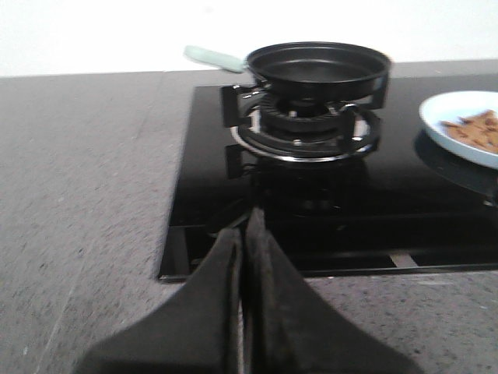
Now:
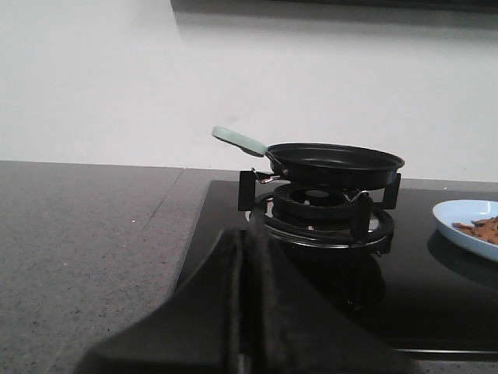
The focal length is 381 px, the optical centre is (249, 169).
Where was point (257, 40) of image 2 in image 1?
out of view
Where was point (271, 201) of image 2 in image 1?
[256, 110]
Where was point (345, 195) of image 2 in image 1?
[331, 107]
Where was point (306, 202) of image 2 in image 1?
[293, 112]
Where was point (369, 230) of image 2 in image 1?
[356, 137]
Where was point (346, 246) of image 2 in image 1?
[333, 158]
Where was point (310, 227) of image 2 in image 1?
[296, 141]
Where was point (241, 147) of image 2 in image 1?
[218, 66]
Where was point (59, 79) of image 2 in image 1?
out of view
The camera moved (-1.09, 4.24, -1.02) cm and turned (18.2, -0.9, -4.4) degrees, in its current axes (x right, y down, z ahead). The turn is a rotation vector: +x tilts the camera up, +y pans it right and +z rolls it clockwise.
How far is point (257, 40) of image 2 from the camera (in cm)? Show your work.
In image 1: out of view, so can't triangulate
Depth by eye ≈ 69.2 cm
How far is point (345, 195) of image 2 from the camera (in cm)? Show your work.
In image 1: (331, 107)
Lens distortion: small
With the camera's turn undone = (331, 107) rotated by (-18.2, 0.9, 4.4) degrees = (337, 236)
Disparity in y = 236 − 195 = 41 px
Pixels from centre = 236 − 169 = 67 px
Depth = (focal length × move down − pixels from centre × move ahead) ÷ disparity = (381 × 4.24 − 67 × (-1.02)) ÷ 41 = (1615.44 − (-68.34)) ÷ 41 = 1683.78 ÷ 41 = 41.1 cm
